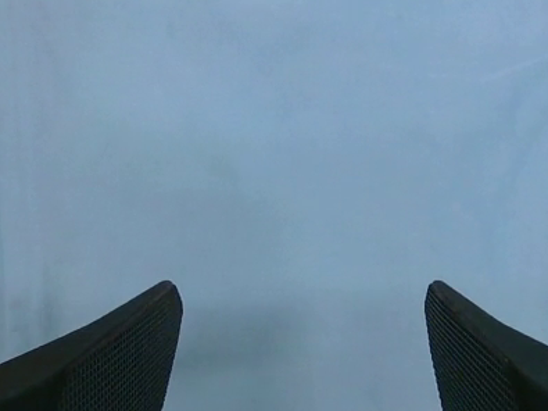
lens-to-surface at [283, 224] distance - 23.6cm.
d(the surface at [178, 90], the surface at [340, 54]) - 7.6cm.
depth reading for the surface at [294, 375] - 22.5cm.
distance from camera to the surface at [294, 208] - 23.8cm.
the surface at [330, 204] to the surface at [85, 313] dist - 11.1cm.
depth of the surface at [178, 90] - 24.2cm.
distance from camera to the surface at [330, 204] - 24.0cm.
camera range to the surface at [340, 54] - 25.3cm.
